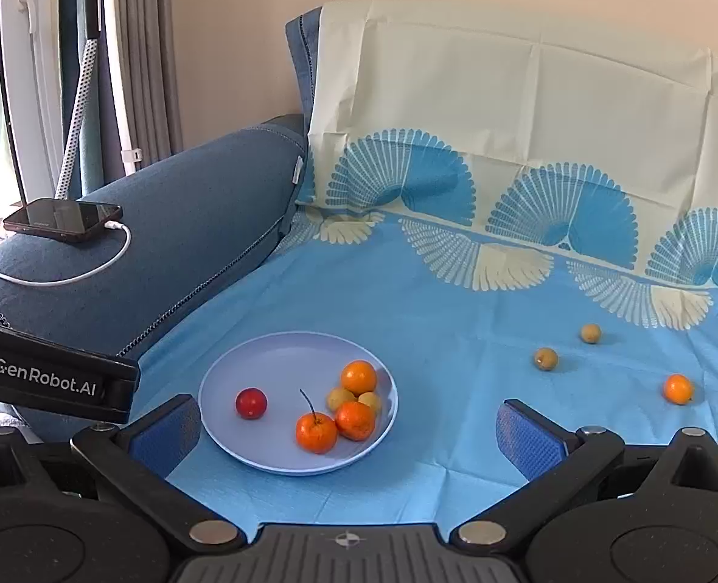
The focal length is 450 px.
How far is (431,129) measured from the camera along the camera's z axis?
0.729 meters

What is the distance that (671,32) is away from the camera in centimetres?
57.6

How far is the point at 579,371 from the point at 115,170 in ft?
3.231

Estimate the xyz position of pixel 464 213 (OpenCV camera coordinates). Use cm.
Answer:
(18.1, -13.4, 76.0)

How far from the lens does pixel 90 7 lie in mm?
644

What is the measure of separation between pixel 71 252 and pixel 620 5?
93.4 cm

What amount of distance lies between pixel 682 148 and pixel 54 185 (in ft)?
4.731

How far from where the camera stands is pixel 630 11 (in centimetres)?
60.2

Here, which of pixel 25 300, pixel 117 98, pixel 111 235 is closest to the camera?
pixel 25 300

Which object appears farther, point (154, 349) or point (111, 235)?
point (154, 349)

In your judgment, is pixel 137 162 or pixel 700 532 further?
pixel 137 162

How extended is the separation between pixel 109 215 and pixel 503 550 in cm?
49.4

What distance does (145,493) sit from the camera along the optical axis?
64 millimetres

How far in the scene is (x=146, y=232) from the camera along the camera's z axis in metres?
0.489

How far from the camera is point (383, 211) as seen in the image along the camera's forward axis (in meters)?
0.779

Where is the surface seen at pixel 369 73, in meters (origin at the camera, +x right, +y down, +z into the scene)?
(0.020, -0.378, 0.728)

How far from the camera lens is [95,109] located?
81.4 cm

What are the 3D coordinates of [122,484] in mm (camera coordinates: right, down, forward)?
(-40, 33, 66)

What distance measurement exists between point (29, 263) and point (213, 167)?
0.332m

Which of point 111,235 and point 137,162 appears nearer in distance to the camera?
point 111,235

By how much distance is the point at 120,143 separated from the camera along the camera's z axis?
86.6cm

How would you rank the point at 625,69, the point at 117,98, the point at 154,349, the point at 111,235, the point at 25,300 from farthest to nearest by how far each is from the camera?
1. the point at 117,98
2. the point at 625,69
3. the point at 154,349
4. the point at 111,235
5. the point at 25,300

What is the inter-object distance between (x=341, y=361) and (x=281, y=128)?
55.0cm
